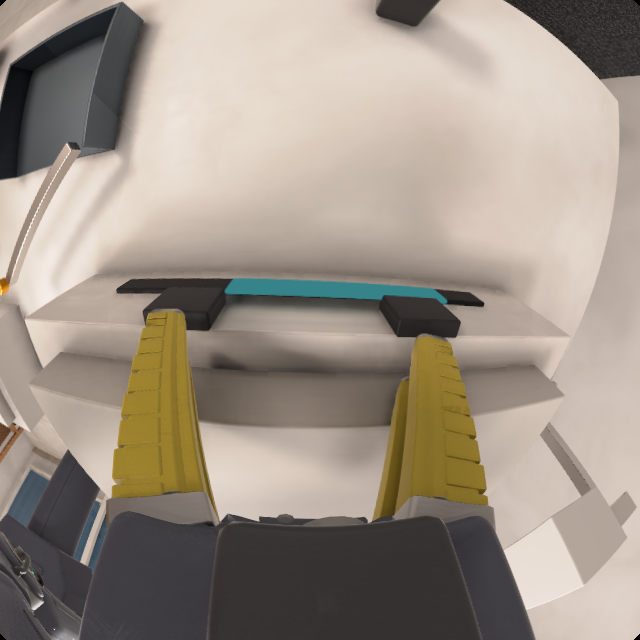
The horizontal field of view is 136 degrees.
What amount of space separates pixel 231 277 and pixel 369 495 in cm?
23.4

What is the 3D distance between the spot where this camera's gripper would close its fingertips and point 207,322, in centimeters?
6.4

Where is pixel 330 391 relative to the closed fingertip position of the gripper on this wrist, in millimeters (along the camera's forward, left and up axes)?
(19, -18, -25)

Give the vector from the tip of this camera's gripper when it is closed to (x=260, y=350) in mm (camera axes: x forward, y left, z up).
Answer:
(26, 27, 0)

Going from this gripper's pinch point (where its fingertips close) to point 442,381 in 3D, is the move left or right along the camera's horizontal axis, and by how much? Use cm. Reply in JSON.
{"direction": "right", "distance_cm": 6.1}

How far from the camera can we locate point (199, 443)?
0.304 ft

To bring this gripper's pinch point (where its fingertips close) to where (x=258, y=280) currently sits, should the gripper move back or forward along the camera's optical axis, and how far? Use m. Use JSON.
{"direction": "forward", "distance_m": 0.070}

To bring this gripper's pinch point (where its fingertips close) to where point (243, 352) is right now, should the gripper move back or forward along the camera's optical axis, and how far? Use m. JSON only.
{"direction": "forward", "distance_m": 0.026}

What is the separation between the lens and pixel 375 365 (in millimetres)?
182

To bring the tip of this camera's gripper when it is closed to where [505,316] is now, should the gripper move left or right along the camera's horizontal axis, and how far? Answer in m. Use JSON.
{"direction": "right", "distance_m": 0.192}

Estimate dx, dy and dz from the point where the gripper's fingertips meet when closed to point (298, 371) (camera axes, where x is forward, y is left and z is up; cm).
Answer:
(3.5, 0.4, -1.5)

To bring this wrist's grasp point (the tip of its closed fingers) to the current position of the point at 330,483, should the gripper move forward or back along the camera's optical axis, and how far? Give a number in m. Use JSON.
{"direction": "forward", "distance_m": 0.021}

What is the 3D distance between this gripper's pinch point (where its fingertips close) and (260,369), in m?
0.046

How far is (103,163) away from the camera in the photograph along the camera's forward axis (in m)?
0.201

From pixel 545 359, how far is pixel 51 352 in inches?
18.66

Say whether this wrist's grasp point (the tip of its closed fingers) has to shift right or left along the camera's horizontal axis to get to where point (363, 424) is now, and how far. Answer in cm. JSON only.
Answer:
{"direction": "right", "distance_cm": 3.5}

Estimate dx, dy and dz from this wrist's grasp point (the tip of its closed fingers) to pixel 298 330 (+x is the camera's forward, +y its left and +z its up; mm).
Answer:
(24, 3, 13)

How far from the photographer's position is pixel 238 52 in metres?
0.168

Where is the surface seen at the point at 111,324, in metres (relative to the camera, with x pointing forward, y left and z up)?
(0.155, 0.151, -0.003)

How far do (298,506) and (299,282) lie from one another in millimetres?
184
